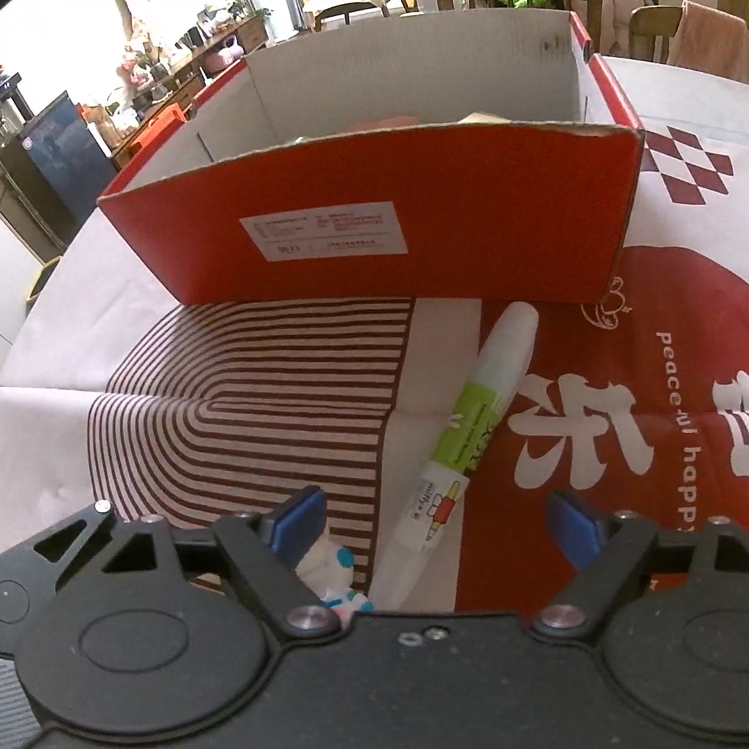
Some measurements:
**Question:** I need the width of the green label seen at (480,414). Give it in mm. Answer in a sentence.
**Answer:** The breadth of the green label seen at (480,414) is about 17 mm.

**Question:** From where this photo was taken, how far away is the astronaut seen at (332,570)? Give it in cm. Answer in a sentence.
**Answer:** The distance from the camera to the astronaut seen at (332,570) is 15.7 cm.

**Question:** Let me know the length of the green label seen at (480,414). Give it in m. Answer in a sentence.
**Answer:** The object referred to as the green label seen at (480,414) is roughly 0.034 m long.

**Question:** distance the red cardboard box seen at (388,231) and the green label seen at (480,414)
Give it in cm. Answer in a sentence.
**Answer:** A string stretched from the red cardboard box seen at (388,231) to the green label seen at (480,414) would measure 9.2 cm.

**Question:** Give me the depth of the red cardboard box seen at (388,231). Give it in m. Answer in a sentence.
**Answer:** Looking through the camera, the red cardboard box seen at (388,231) is about 0.184 m away.

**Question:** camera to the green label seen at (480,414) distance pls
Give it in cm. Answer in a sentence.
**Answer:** The estimated depth of the green label seen at (480,414) from the camera is 16.6 cm.

